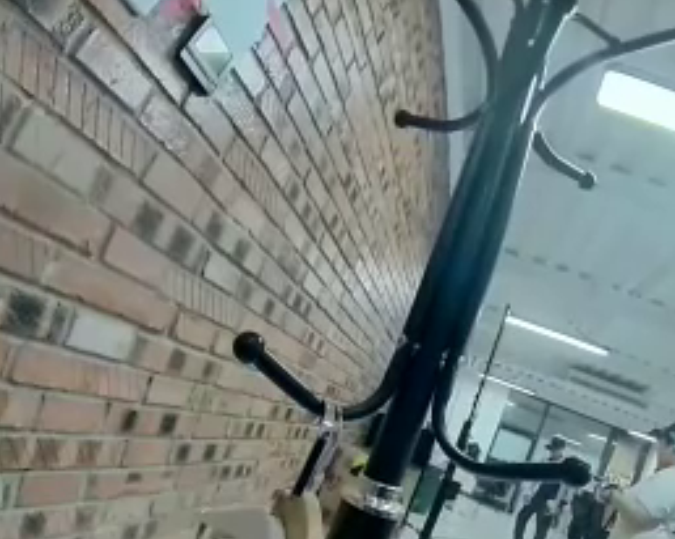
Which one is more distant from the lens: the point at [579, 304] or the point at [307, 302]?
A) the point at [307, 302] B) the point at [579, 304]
B) the point at [579, 304]
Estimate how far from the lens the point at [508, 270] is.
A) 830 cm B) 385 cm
B) 385 cm
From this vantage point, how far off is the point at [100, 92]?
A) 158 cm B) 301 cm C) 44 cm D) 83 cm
C) 44 cm
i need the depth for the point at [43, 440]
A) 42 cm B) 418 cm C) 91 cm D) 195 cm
A) 42 cm
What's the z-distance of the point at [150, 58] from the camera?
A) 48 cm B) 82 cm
A) 48 cm
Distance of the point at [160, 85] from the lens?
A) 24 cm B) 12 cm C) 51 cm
C) 51 cm
